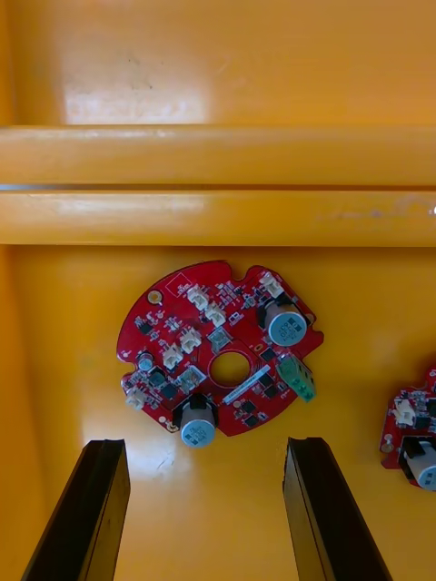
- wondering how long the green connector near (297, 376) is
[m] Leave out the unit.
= 0.019
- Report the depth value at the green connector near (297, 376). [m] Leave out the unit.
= 0.157
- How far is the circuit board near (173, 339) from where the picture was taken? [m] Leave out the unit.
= 0.163
